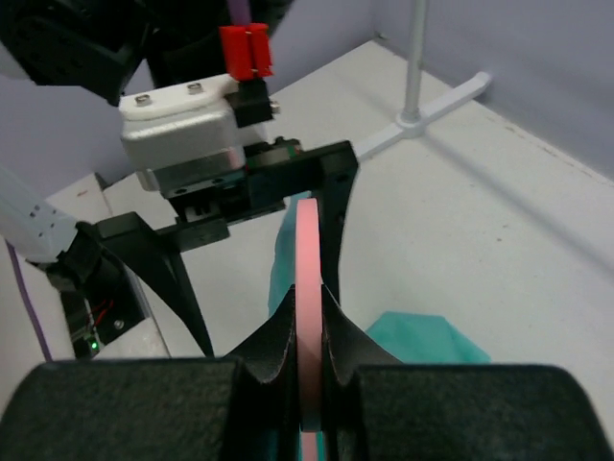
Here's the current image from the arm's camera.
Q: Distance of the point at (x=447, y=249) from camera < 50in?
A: Yes.
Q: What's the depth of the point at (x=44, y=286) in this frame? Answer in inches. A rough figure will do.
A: Approximately 26in.
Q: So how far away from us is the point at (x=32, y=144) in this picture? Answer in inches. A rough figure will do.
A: Approximately 27in.
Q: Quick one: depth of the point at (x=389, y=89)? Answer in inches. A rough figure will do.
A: Approximately 31in.
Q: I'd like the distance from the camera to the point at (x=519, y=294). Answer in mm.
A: Approximately 511mm.
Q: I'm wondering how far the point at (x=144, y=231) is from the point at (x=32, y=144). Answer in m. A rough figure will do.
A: Approximately 0.68m.
